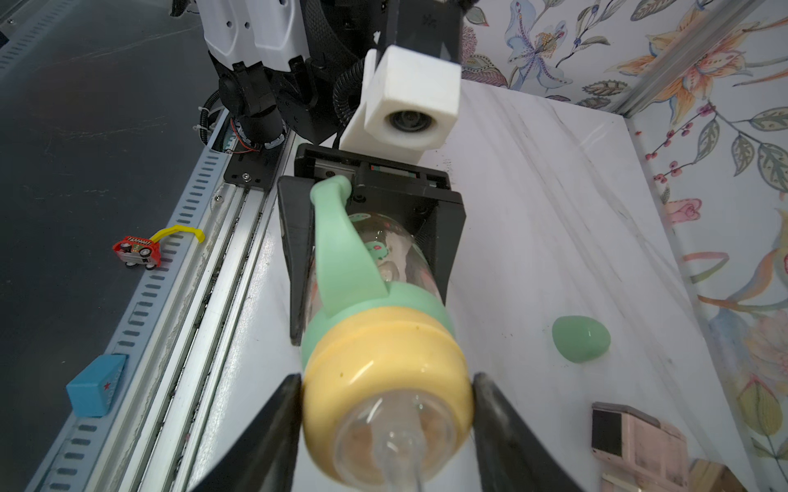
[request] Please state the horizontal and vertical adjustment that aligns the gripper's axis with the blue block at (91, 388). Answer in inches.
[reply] Left 11.5in, then down 6.4in
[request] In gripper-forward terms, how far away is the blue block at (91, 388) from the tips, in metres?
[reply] 0.117m
